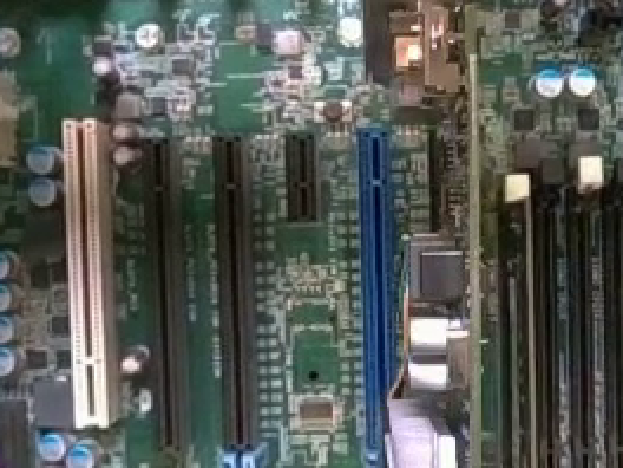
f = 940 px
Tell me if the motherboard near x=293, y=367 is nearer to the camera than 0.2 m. nope
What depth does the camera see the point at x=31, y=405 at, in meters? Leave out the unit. 0.271
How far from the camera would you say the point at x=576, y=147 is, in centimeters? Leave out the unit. 26.4
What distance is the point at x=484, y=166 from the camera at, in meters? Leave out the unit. 0.267
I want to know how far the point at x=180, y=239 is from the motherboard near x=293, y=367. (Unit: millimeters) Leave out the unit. 49
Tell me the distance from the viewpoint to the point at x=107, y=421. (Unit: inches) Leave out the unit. 10.2
